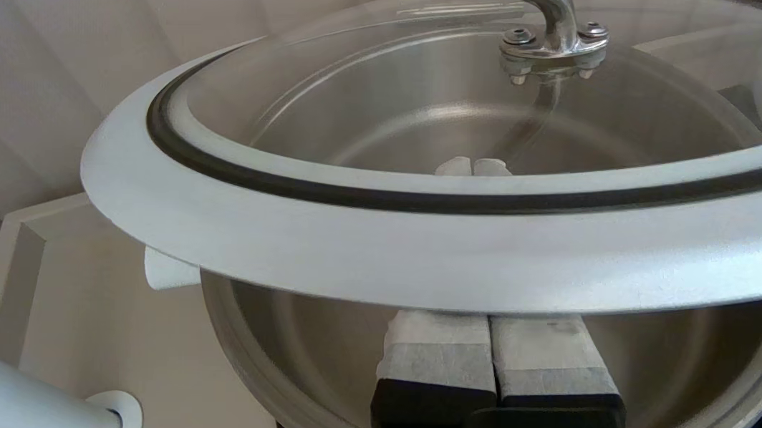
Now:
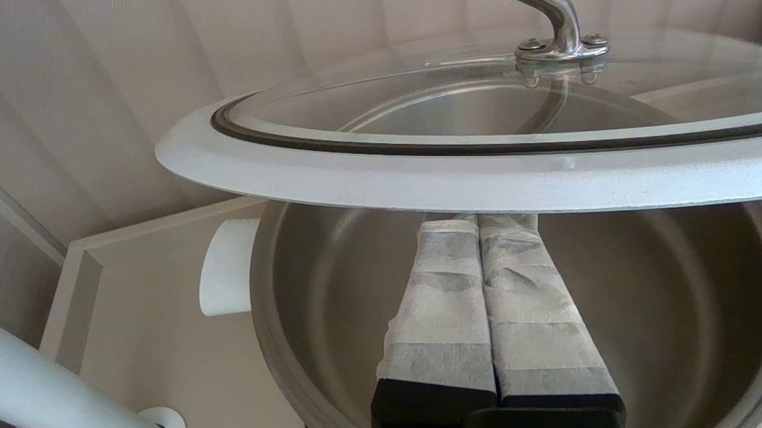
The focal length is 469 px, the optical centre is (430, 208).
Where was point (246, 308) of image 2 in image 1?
[196, 281]
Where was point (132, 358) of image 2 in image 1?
[78, 340]
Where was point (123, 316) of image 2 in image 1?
[68, 295]
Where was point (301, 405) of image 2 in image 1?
[257, 388]
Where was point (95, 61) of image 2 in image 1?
[12, 5]
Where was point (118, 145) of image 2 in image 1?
[51, 105]
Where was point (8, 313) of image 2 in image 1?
out of view
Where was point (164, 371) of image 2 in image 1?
[115, 352]
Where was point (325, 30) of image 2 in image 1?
out of view
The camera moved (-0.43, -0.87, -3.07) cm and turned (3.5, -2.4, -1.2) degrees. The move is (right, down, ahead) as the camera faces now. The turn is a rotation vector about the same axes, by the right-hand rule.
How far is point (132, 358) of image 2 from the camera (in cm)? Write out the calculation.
In image 1: (78, 340)
Lens distortion: small
Corrected for the turn = (78, 340) rotated by (-3.5, 2.4, 1.2) degrees = (99, 360)
Parallax in x = 99 - 132 = -33 px
Pixels from centre = 99 - 430 = -331 px
Depth = (focal length * move right - pixels from centre * move ahead) / parallax = (469 * (-0.43) - (-331) * (-3.07)) / (-33) = (-201.67 - 1016.17) / (-33) = -1217.84 / (-33) = 36.9 cm
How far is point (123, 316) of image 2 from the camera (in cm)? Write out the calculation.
In image 1: (68, 295)
Lens distortion: small
Corrected for the turn = (68, 295) rotated by (-3.5, 2.4, 1.2) degrees = (92, 315)
Parallax in x = 92 - 123 = -31 px
Pixels from centre = 92 - 430 = -338 px
Depth = (focal length * move right - pixels from centre * move ahead) / parallax = (469 * (-0.43) - (-338) * (-3.07)) / (-31) = (-201.67 - 1037.66) / (-31) = -1239.33 / (-31) = 40.0 cm
